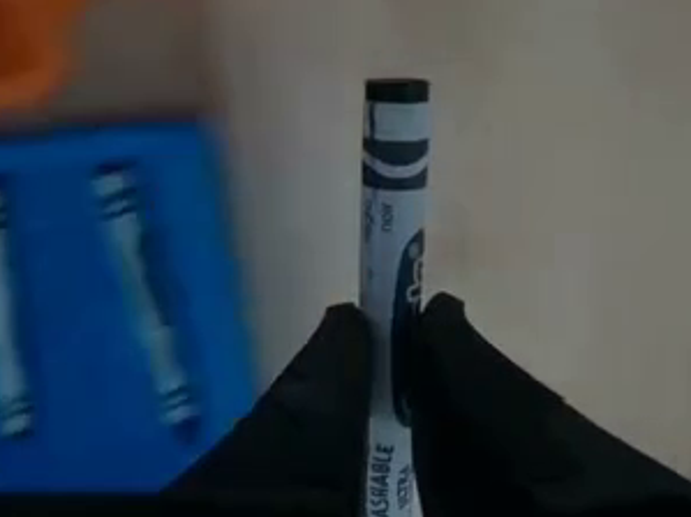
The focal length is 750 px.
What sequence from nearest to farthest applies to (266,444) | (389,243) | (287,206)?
(266,444) → (389,243) → (287,206)

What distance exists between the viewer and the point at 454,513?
0.083 metres

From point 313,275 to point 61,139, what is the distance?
0.284ft

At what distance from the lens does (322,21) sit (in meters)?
0.171

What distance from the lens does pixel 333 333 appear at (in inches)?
3.86

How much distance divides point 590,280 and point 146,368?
0.411ft

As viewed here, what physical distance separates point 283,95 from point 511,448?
12.8 cm

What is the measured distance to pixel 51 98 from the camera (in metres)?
0.184

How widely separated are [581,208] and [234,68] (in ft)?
0.301

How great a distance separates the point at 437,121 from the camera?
18.1 centimetres

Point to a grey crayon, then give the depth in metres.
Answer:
(391, 229), 0.097 metres

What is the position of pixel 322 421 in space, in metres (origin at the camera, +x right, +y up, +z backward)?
(-0.002, -0.016, -0.073)

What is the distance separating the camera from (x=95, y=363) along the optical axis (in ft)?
0.721

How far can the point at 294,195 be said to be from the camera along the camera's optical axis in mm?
192

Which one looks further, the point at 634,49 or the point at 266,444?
the point at 634,49

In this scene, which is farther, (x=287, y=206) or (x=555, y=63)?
(x=287, y=206)

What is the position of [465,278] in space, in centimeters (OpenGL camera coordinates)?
(3.1, -0.5, -20.0)

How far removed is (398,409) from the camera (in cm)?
10.4
